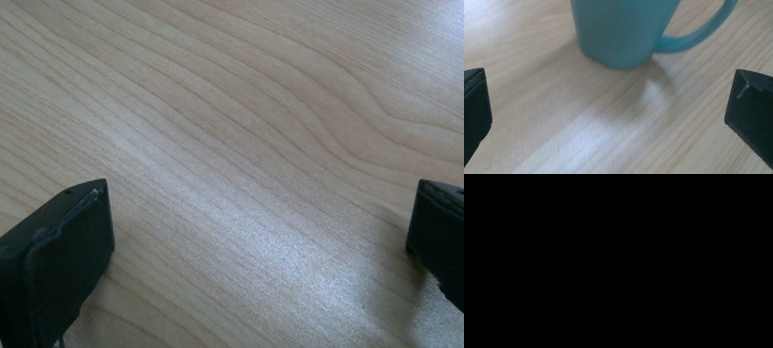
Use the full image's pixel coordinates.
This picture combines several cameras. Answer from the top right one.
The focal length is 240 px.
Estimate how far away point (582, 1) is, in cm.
15.8
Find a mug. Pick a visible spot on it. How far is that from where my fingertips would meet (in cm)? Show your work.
Where the fingertips would meet: at (614, 84), depth ~ 11.2 cm
Mug: at (635, 8), depth ~ 14.6 cm
Forward = object depth - fingertip depth = 14.6 - 11.2 = 3.4 cm
Right of the fingertips ~ 1.6 cm
Down from the fingertips ~ -4.6 cm
Straight-line distance = sqrt(forward**2 + right**2 + down**2) = sqrt(3.4**2 + 1.6**2 + (-4.6)**2) = 5.9 cm
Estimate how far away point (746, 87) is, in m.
0.076
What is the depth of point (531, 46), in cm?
22.0
